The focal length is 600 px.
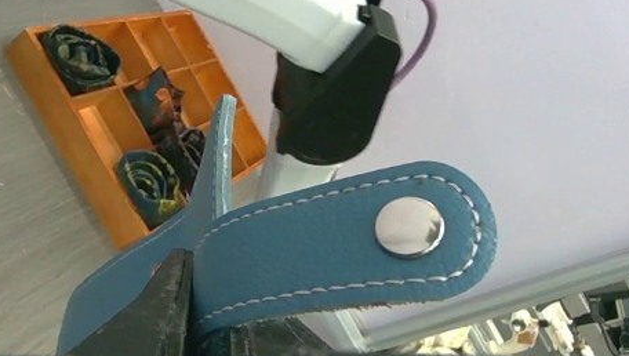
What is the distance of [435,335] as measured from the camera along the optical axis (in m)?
0.979

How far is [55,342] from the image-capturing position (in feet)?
1.707

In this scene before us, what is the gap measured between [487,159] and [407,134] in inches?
4.42

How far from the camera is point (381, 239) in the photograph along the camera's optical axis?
0.090 metres

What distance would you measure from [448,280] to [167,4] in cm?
94.4

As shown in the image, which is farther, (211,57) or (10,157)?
(211,57)

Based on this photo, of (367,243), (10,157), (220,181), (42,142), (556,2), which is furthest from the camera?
(556,2)

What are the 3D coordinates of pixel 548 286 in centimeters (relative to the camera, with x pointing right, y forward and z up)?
(31.7, 88.2, -15.0)

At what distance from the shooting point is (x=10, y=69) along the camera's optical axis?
609 millimetres

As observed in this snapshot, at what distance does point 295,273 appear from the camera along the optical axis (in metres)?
0.094

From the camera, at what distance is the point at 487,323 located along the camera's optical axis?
4.792 ft

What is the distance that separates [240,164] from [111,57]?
0.265 metres

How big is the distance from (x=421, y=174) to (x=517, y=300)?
0.874 meters

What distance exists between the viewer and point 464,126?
0.867 m

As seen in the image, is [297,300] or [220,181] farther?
[220,181]

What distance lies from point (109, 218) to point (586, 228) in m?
0.624

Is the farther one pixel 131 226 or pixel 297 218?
pixel 131 226

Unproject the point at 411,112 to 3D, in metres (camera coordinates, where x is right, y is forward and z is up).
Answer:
(0.134, 0.882, 0.093)

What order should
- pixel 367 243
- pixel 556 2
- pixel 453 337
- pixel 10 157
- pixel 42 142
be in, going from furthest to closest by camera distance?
pixel 453 337 → pixel 556 2 → pixel 42 142 → pixel 10 157 → pixel 367 243

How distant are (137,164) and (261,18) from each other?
13.05 inches

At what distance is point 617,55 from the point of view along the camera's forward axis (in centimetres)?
79.1

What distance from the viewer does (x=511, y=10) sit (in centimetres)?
80.9

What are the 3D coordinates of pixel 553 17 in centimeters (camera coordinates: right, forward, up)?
(29.2, 79.8, 20.0)
